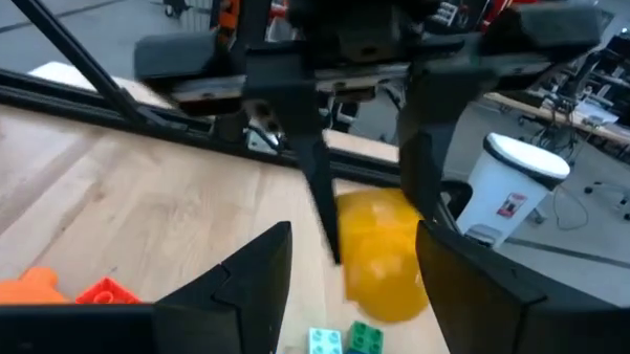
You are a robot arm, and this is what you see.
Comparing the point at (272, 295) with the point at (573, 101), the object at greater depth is the point at (573, 101).
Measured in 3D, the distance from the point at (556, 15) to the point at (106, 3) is 4.45 meters.
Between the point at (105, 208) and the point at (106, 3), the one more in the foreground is the point at (105, 208).
